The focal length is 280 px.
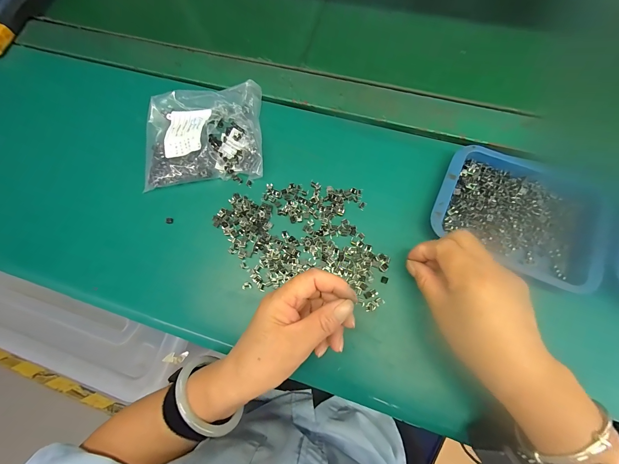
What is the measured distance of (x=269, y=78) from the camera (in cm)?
36.8

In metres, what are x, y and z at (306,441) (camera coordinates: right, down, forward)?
(-0.003, 0.219, 0.288)

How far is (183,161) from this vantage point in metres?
0.323

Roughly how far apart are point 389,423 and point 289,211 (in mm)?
367

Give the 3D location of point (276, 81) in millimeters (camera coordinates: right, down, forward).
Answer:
(-44, -200, 366)

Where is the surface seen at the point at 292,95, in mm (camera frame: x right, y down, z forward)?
(-22, -177, 357)

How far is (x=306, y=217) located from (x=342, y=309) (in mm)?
121

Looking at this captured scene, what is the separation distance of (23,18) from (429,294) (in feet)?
2.330

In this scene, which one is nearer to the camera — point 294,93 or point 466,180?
point 466,180

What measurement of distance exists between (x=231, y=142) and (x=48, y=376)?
127.7 cm

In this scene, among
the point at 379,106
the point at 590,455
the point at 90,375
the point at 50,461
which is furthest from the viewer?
the point at 90,375

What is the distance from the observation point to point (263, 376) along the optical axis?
0.685ft

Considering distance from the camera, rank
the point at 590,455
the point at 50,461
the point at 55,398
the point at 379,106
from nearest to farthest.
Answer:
the point at 590,455 → the point at 50,461 → the point at 379,106 → the point at 55,398

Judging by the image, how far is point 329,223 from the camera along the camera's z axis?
0.305m

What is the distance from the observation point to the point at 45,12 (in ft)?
1.540

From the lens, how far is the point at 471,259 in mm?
211

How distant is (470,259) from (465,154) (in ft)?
0.474

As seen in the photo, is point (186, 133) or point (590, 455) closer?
point (590, 455)

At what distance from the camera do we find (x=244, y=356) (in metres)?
0.215

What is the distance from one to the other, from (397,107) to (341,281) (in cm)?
24.4

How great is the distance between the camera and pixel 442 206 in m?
0.285

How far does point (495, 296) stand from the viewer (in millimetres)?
194

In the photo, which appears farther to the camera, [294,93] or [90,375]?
[90,375]
